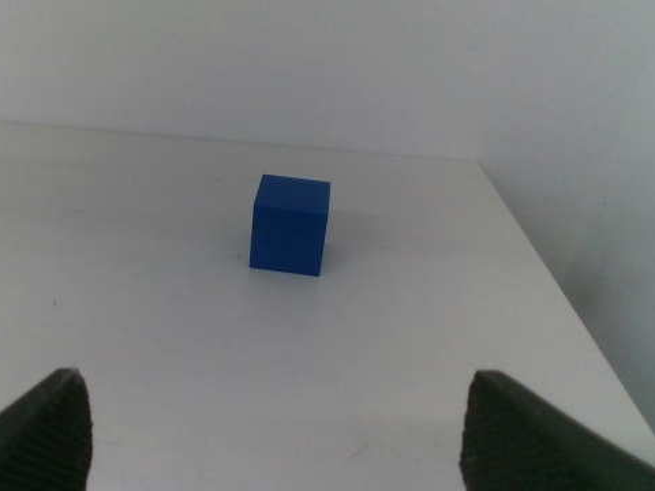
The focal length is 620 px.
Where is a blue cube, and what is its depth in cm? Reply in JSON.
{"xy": [291, 224], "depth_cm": 42.1}
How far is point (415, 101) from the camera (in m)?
0.623
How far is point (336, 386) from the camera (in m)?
0.341
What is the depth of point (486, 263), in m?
0.468
